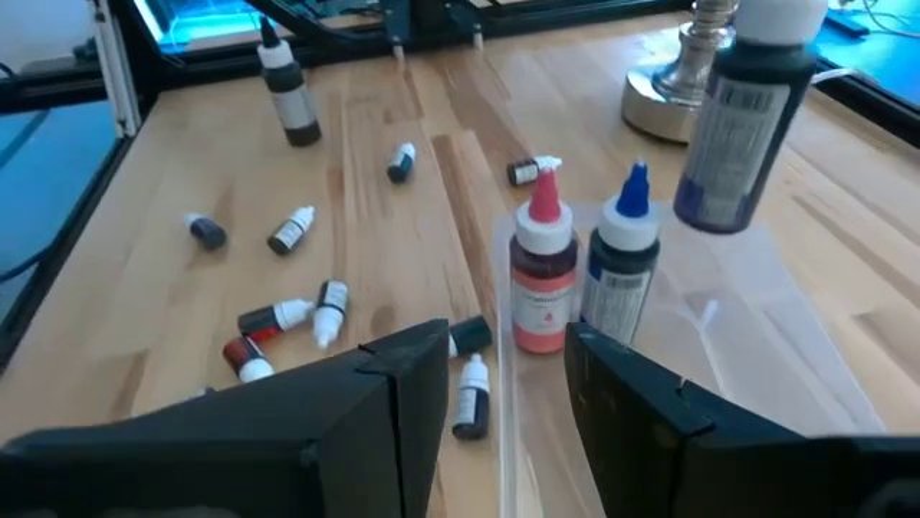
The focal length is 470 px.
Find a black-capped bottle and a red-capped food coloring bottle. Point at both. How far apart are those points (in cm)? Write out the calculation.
Black-capped bottle: pixel (282, 74), depth: about 41.7 cm
Red-capped food coloring bottle: pixel (544, 245), depth: about 23.2 cm
Gap across the image: about 26.0 cm
Depth gap = 41.7 - 23.2 = 18.5 cm
Distance = sqrt(gap across the image^2 + depth gap^2) = sqrt(26.0^2 + 18.5^2) = 31.9 cm
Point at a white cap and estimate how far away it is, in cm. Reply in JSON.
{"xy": [774, 22], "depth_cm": 19.2}
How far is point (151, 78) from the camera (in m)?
0.57
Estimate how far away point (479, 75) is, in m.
0.56
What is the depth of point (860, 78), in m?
0.45
